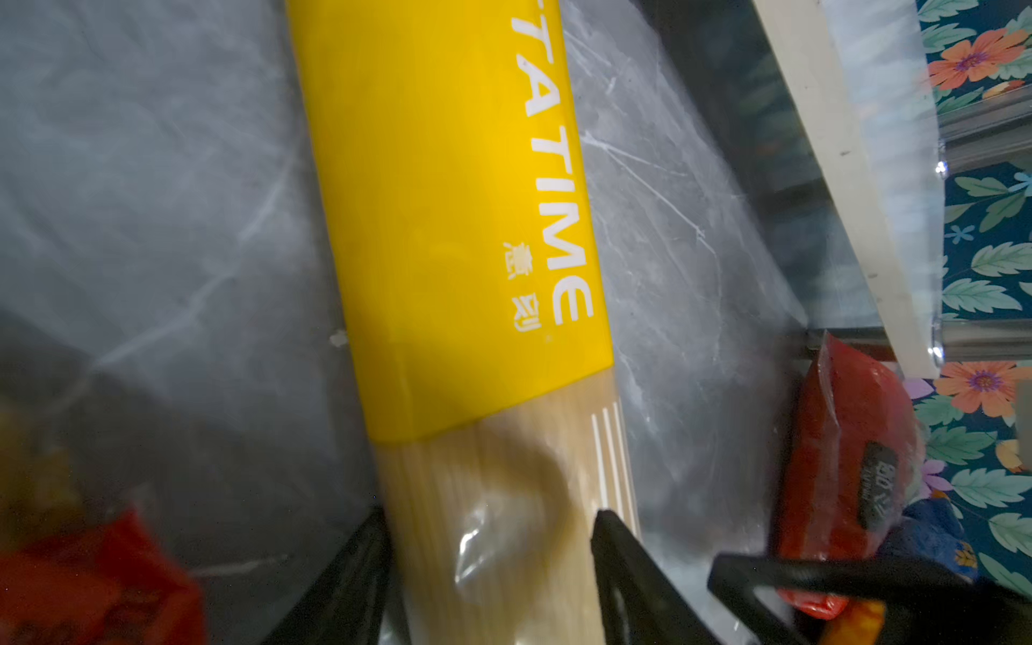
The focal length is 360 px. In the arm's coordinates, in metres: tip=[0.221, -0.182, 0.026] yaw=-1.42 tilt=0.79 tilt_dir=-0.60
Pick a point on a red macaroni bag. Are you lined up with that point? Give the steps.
Red macaroni bag: at (858, 449)
Going straight down, the gripper lands at: (492, 534)
Offset right in the picture ~ 0.262 m
Offset up in the picture ~ -0.012 m (measured parallel to the ground, though from here the point appears above the landing spot)
Picture right, in the arm's axes = (cos(yaw), sin(yaw)) = (cos(-1.42), sin(-1.42)) = (0.150, -0.989)
Picture up, in the arm's axes = (-sin(yaw), cos(yaw)) = (0.989, 0.150)
Move = offset right * picture right + offset up * picture up = 0.262 * (0.150, -0.989) + (-0.012) * (0.989, 0.150) = (0.027, -0.261) m
Goal = tip + move = (0.221, -0.182) + (0.027, -0.261) = (0.248, -0.443) m
Distance to move = sqrt(0.027**2 + (-0.261)**2) = 0.262 m
Lined up (within 0.02 m)? 0.262 >= 0.02, so no
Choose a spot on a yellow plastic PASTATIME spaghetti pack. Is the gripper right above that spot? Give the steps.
Yellow plastic PASTATIME spaghetti pack: at (438, 97)
Going straight down, the gripper lands at: (492, 534)
Offset right in the picture ~ -0.020 m
Offset up in the picture ~ 0.098 m
Picture right, in the arm's axes = (cos(yaw), sin(yaw)) = (cos(-1.42), sin(-1.42)) = (0.150, -0.989)
Picture up, in the arm's axes = (-sin(yaw), cos(yaw)) = (0.989, 0.150)
Move = offset right * picture right + offset up * picture up = -0.020 * (0.150, -0.989) + 0.098 * (0.989, 0.150) = (0.094, 0.034) m
Goal = tip + move = (0.221, -0.182) + (0.094, 0.034) = (0.315, -0.148) m
Distance to move = sqrt(0.094**2 + 0.034**2) = 0.100 m
Lined up (within 0.02 m)? 0.100 >= 0.02, so no
